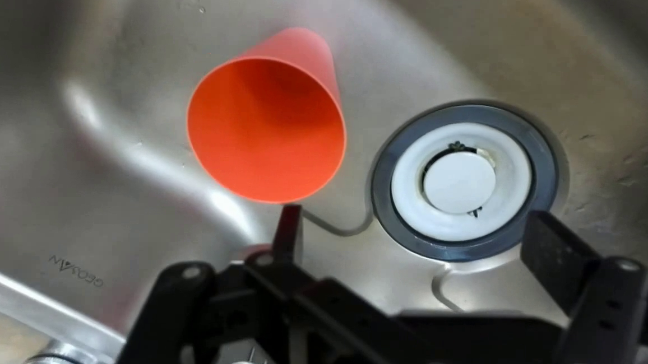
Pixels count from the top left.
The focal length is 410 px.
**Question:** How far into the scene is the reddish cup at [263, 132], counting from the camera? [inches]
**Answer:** 12.0 in

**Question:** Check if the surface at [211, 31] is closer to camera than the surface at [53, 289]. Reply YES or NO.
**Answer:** NO

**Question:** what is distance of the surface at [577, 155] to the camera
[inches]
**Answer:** 15.0 in

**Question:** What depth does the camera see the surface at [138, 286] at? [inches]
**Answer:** 13.2 in

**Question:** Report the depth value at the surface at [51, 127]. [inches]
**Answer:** 14.3 in

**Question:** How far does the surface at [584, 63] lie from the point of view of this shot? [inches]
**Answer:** 13.2 in

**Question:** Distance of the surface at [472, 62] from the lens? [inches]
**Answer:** 13.6 in

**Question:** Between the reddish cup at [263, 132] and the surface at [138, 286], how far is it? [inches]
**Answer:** 6.4 in

